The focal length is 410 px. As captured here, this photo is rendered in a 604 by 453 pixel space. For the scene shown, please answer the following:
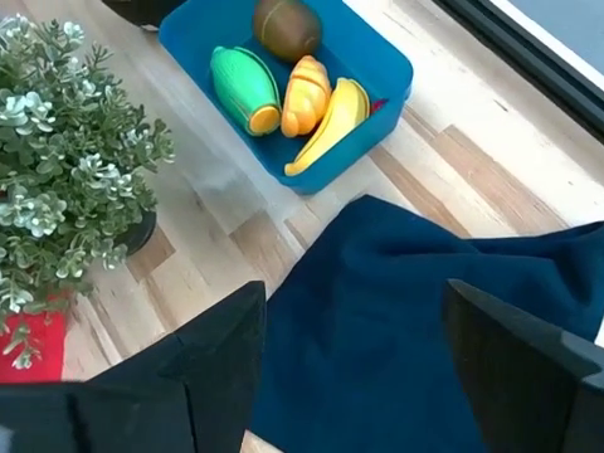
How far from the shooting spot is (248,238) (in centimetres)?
34.8

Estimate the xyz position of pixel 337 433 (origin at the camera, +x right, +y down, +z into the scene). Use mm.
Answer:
(26, 149, 292)

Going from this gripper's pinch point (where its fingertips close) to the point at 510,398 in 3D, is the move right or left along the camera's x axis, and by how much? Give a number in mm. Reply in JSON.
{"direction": "right", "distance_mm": 22}

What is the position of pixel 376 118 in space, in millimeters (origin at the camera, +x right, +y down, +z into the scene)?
(54, -77, 292)

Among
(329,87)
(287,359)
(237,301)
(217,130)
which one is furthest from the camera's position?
(217,130)

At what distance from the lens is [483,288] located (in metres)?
0.276

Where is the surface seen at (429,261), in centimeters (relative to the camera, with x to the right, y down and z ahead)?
(8.9, 2.4, 28.1)

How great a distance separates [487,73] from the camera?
33.7cm

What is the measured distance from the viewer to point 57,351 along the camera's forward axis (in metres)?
0.353

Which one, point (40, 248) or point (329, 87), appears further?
point (329, 87)

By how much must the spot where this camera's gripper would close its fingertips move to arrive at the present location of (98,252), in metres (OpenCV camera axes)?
(-0.131, -0.004, 0.128)

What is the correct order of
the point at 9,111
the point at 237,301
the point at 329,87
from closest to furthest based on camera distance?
the point at 237,301
the point at 9,111
the point at 329,87

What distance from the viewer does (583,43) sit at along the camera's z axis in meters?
1.190

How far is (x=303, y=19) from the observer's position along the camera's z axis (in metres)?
0.340

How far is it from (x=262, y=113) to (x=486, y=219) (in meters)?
0.195

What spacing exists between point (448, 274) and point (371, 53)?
0.583 feet

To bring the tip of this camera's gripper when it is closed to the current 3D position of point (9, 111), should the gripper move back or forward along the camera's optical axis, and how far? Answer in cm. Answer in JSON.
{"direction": "forward", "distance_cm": 6.6}

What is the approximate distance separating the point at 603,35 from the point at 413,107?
1.264 m

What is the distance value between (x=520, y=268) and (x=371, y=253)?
0.100 metres

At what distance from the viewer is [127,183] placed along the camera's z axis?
0.224 meters

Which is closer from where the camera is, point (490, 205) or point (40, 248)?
point (40, 248)

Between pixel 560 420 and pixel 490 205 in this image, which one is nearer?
pixel 560 420

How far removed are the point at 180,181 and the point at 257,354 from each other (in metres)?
0.306

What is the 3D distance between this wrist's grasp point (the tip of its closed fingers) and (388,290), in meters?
0.187

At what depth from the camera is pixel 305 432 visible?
298 mm

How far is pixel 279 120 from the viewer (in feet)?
1.125

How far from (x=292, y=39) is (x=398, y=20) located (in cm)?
10.3
